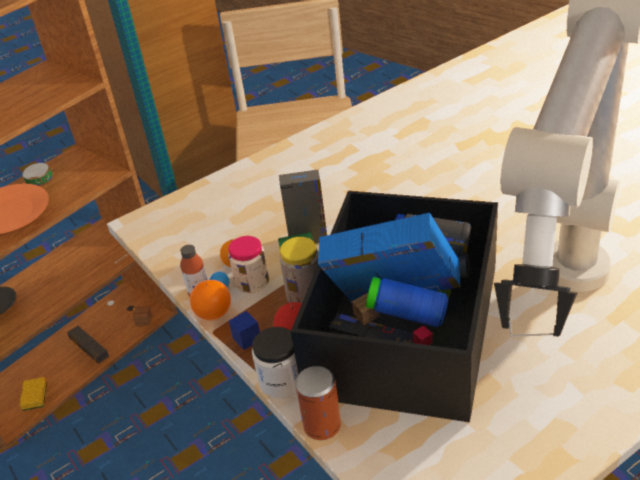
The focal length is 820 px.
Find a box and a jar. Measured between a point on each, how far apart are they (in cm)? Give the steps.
Box: pixel (390, 256), depth ≈ 141.5 cm
Jar: pixel (407, 301), depth ≈ 139.7 cm
Offset across the image ≈ 8.1 cm
Depth offset = 141.5 − 139.7 = 1.8 cm
Straight-line distance = √(offset across the image² + depth offset²) = √(8.1² + 1.8²) = 8.3 cm
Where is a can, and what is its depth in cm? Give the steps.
Pixel: (318, 402)
Edges: (299, 406), (337, 399)
Span in pixels = √((337 − 299)² + (406 − 399)²) = 39 px
Real span ≈ 6.4 cm
Distance from the camera = focal length × real span / span in pixels = 820 × 6.4 / 39 = 134.6 cm
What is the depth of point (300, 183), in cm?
169.7
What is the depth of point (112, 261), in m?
2.708
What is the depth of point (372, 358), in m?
1.352
